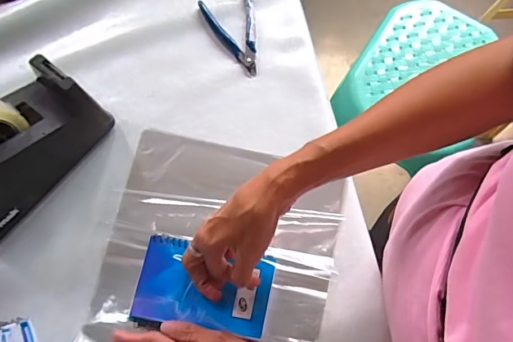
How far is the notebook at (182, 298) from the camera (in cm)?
43.6
